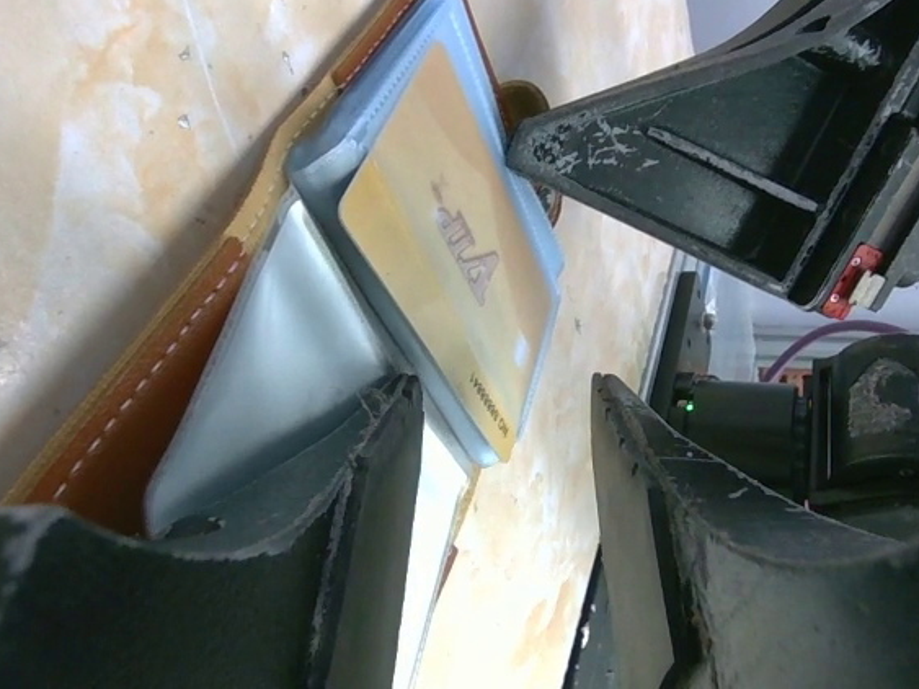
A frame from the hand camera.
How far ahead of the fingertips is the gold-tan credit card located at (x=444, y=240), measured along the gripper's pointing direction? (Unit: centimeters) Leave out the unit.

2.3

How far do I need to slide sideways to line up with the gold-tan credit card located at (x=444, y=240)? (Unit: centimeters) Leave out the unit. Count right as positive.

-1.2

